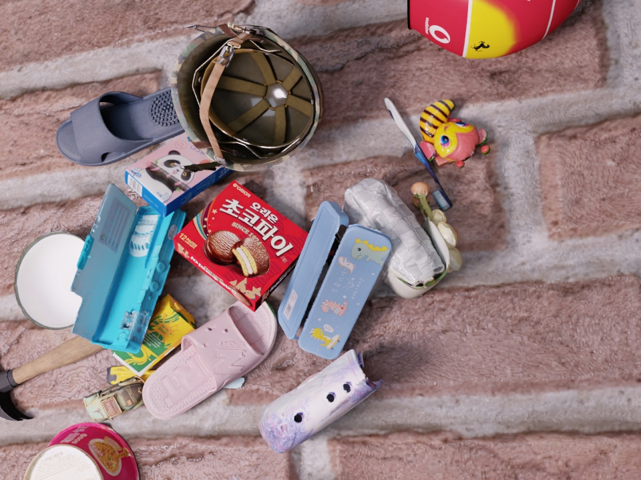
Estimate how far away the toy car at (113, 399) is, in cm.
93.4
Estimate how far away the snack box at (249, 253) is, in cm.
88.9
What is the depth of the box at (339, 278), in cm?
82.1
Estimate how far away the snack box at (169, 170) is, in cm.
91.8
